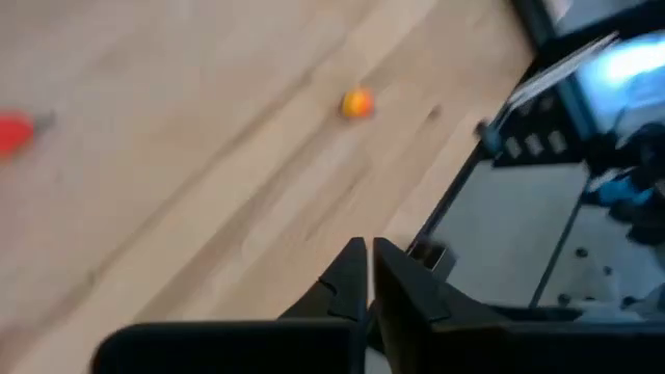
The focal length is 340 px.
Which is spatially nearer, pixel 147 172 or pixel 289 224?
pixel 147 172

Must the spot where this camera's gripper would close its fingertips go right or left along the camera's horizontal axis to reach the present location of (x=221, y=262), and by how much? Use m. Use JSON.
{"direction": "left", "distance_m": 0.111}

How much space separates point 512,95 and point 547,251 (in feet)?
7.02

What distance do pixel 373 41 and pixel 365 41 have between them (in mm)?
12

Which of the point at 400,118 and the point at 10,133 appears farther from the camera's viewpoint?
the point at 400,118

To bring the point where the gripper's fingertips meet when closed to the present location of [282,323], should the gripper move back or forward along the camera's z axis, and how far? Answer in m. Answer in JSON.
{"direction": "back", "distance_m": 0.073}

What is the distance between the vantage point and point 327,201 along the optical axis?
356 millimetres

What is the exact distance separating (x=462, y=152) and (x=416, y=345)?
0.45 metres

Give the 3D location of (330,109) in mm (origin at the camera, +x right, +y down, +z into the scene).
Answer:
(-4, -86, 358)

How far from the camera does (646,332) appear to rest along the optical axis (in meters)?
0.04

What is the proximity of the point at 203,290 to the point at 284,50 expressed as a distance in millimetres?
237

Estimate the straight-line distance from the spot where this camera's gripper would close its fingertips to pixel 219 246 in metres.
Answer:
0.22

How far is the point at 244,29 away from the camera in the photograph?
30.9cm

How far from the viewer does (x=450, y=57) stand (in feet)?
1.50

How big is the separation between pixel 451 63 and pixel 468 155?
0.13 m

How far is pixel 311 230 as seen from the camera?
13.63 inches

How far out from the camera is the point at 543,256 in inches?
87.62

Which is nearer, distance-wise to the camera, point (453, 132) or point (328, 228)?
point (328, 228)

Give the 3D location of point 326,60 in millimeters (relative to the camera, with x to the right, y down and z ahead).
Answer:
(-9, -137, 356)

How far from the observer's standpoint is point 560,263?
2.31m

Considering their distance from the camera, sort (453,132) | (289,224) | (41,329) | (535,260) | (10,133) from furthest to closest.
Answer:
(535,260)
(453,132)
(289,224)
(41,329)
(10,133)

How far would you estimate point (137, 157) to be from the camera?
26.5cm

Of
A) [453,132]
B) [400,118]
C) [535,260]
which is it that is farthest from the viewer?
[535,260]

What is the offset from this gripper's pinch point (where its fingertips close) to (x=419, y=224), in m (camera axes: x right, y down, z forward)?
(0.096, 0.025, 0.316)

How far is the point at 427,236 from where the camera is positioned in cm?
42.9

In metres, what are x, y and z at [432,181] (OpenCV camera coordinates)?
(0.127, -0.012, 0.438)

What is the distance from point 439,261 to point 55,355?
0.34 meters
